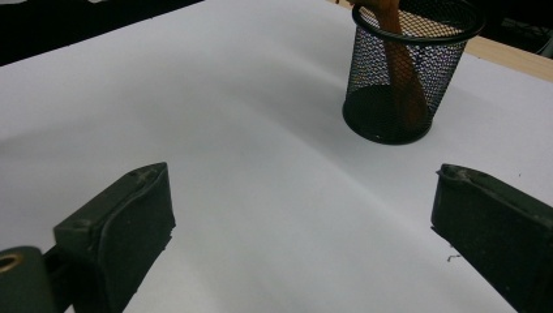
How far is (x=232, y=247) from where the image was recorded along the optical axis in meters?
0.195

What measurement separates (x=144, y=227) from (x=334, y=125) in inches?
8.82

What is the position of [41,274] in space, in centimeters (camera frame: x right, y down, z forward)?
(-4.1, 2.0, 4.9)

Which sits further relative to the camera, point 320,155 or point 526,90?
point 526,90

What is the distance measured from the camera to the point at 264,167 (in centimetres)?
24.0

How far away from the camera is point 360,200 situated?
0.215 metres

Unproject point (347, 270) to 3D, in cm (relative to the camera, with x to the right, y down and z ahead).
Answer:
(4.6, 7.3, 18.1)

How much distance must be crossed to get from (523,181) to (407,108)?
0.340 feet

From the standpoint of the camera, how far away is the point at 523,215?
2.37 inches

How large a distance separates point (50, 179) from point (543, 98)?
46.8 centimetres

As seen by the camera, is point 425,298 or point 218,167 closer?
point 425,298

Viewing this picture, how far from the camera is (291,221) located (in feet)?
0.676

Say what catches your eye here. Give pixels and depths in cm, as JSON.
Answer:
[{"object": "handle", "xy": [399, 64], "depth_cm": 19.7}]

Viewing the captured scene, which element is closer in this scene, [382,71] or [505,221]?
[505,221]

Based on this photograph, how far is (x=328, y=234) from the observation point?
0.198m

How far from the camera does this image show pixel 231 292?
176 millimetres

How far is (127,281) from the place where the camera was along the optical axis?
0.062 metres

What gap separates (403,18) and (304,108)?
115 mm
